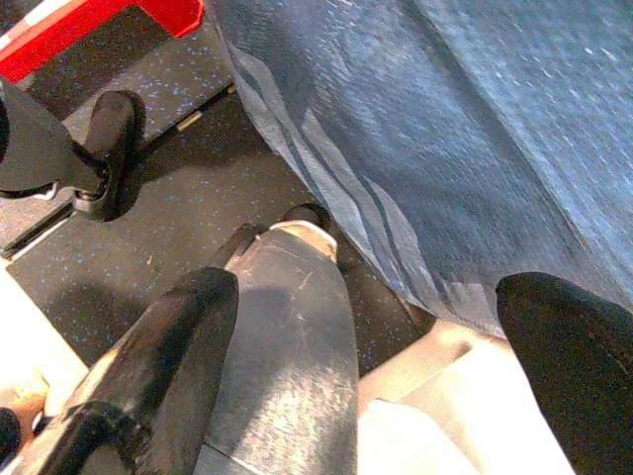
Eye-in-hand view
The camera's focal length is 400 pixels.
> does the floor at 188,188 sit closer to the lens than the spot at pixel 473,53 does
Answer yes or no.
No.
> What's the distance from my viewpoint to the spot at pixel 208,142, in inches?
It's about 23.5 inches away.
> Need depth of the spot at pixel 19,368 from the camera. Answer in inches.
Depth: 26.7 inches.
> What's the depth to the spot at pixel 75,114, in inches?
Maybe 23.1 inches.
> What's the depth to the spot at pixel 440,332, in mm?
627 millimeters or so.
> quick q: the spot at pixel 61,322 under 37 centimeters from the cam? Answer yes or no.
No.
